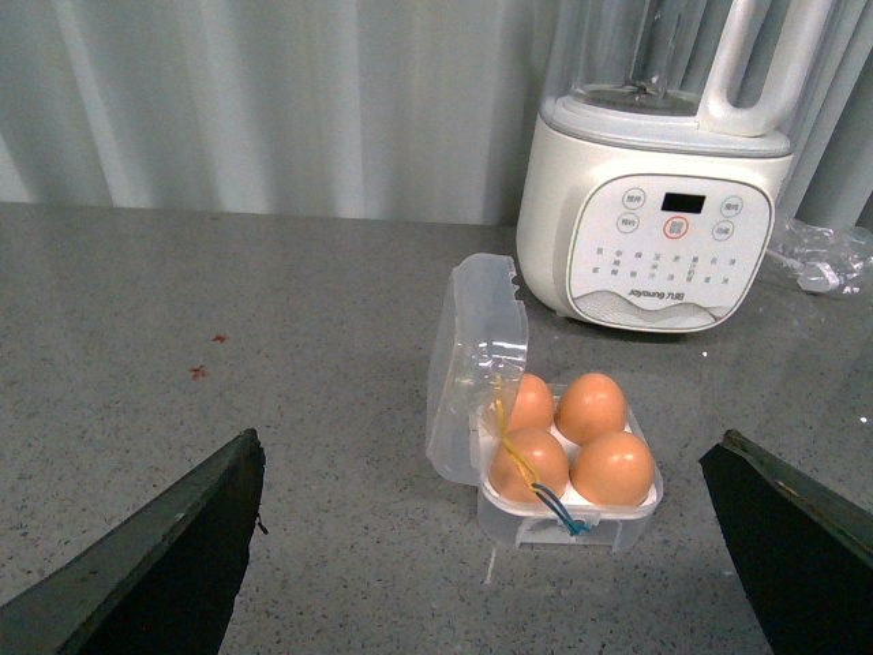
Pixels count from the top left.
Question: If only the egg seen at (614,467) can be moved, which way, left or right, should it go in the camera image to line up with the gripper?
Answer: left

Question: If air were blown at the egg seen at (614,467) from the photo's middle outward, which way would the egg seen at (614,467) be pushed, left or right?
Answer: right

